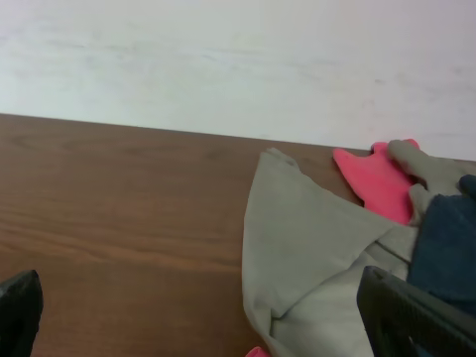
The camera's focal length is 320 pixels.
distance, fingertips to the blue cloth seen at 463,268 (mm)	328
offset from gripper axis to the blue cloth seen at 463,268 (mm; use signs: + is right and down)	[250, 132]
